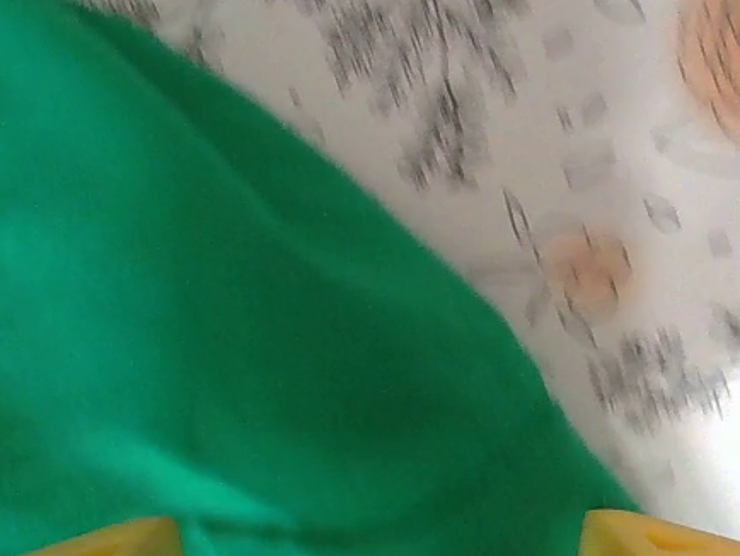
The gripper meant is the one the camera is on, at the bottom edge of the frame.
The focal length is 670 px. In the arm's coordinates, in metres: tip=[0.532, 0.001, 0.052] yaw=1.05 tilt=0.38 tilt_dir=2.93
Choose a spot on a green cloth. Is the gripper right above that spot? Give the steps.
Green cloth: pixel (113, 301)
Spot straight below the gripper: (394, 491)
Offset right in the image ≈ -0.047 m
Offset up in the image ≈ 0.033 m
Image right, in the arm's axes = (cos(yaw), sin(yaw)) = (cos(1.05), sin(1.05)) = (0.498, 0.867)
Image up, in the arm's axes = (-sin(yaw), cos(yaw)) = (-0.867, 0.498)
Move = offset right × image right + offset up × image up = -0.047 × (0.498, 0.867) + 0.033 × (-0.867, 0.498) = (-0.052, -0.024) m
Target = tip + move = (0.532, 0.001) + (-0.052, -0.024) = (0.480, -0.023) m
Distance to move = √((-0.052)² + (-0.024)²) = 0.057 m
Lined up (within 0.02 m)? 0.057 ≥ 0.02, so no
